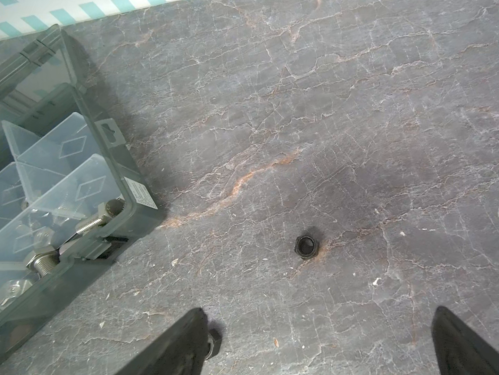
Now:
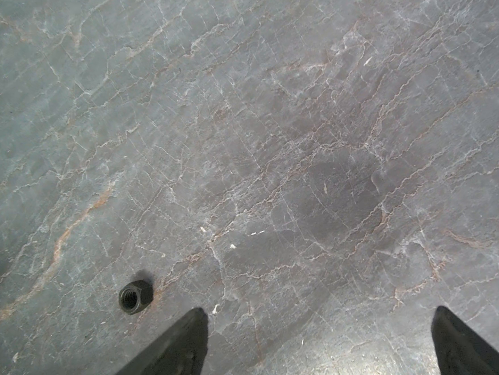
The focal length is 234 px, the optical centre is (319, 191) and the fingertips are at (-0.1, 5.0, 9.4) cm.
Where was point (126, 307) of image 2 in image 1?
[302, 252]
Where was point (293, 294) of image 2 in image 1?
[455, 292]
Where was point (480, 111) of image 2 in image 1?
out of view
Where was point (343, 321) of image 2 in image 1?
out of view
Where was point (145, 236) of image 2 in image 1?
[321, 200]
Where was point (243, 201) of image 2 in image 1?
[419, 200]
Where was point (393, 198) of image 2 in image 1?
out of view
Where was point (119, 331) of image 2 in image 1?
[279, 271]
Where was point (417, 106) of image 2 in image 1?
out of view
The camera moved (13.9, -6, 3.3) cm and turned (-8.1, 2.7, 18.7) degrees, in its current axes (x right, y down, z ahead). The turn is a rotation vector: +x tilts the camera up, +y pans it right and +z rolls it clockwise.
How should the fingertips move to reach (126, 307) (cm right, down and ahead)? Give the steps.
Same point in image 1: (302, 252)
Lens distortion: small
Corrected for the turn = (302, 252) rotated by (8.1, -2.7, -18.7) degrees = (306, 222)
Parallax in x = 306 − 126 = 180 px
Pixels from centre = 306 − 319 = -13 px
Depth = (focal length × move right − pixels from centre × move ahead) ÷ parallax = (234 × 13.9 − (-13) × 3.3) ÷ 180 = (3252.6 − (-42.9)) ÷ 180 = 3295.5 ÷ 180 = 18.3 cm
Right of the camera ≈ -15.1 cm
Down from the camera ≈ 8.5 cm
Offset = (right, down, depth) − fingertips = (-15.1, 8.5, 18.3) − (-0.1, 5.0, 9.4) = (-15.0, 3.5, 8.9) cm
If I closed now, would that point be between the fingertips? no
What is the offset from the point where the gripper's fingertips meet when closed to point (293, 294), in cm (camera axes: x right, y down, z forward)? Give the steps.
Same point in image 1: (455, 292)
Lens distortion: small
Corrected for the turn = (455, 292) rotated by (8.1, -2.7, -18.7) degrees = (455, 210)
Parallax in x = 455 − 293 = 162 px
Pixels from centre = 455 − 319 = 136 px
Depth = (focal length × move right − pixels from centre × move ahead) ÷ parallax = (234 × 13.9 − 136 × 3.3) ÷ 162 = (3252.6 − 448.8) ÷ 162 = 2803.8 ÷ 162 = 17.3 cm
Right of the camera ≈ -1.9 cm
Down from the camera ≈ 7.2 cm
Offset = (right, down, depth) − fingertips = (-1.9, 7.2, 17.3) − (-0.1, 5.0, 9.4) = (-1.8, 2.2, 7.9) cm
If I closed now, would that point be between the fingertips? no
